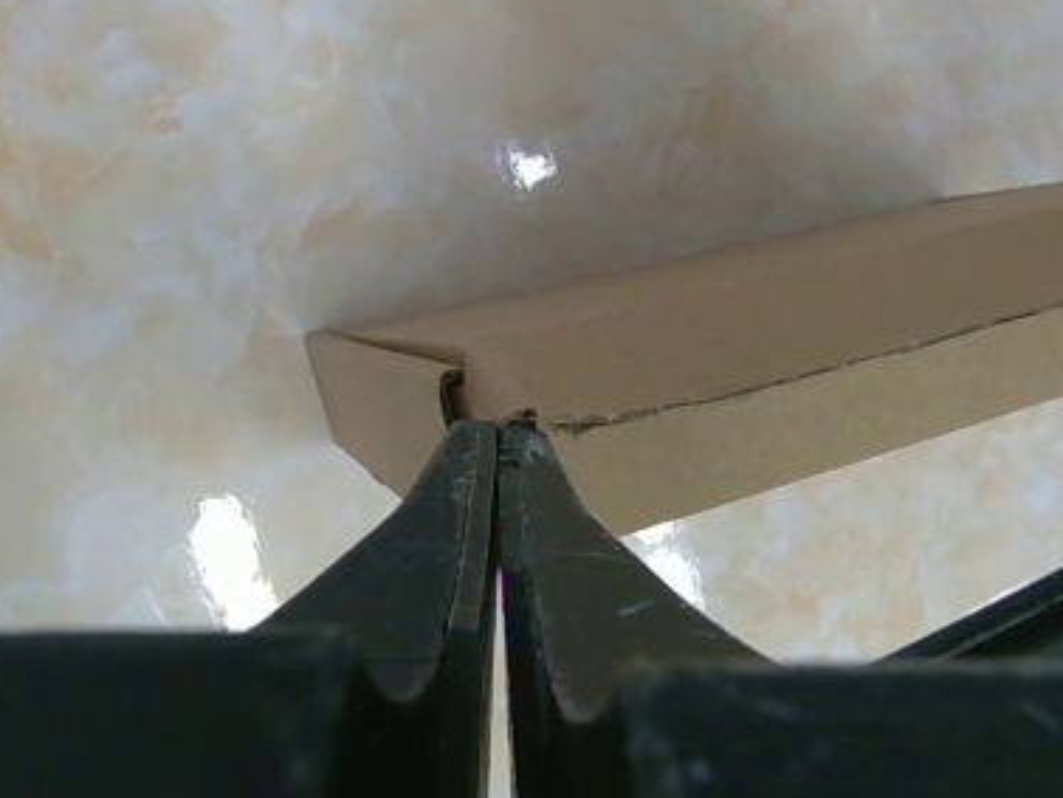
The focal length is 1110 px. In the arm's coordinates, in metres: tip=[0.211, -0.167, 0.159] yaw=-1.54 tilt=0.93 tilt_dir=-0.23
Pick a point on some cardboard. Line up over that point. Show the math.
Cardboard: at (697, 382)
Where the gripper would land: (382, 410)
Error right in the picture: about 0.027 m
Error up in the picture: about 0.008 m
Picture right, in the arm's axes = (cos(yaw), sin(yaw)) = (cos(-1.54), sin(-1.54)) = (0.031, -1.000)
Picture up, in the arm's axes = (-sin(yaw), cos(yaw)) = (1.000, 0.031)
Move = error right * picture right + error up * picture up = 0.027 * (0.031, -1.000) + 0.008 * (1.000, 0.031) = (0.009, -0.027) m
Goal = tip + move = (0.211, -0.167) + (0.009, -0.027) = (0.220, -0.194) m
Length of the move = sqrt(0.009^2 + (-0.027)^2) = 0.028 m
Lined up to begin with (within 0.02 m)? 0.028 >= 0.02, so no
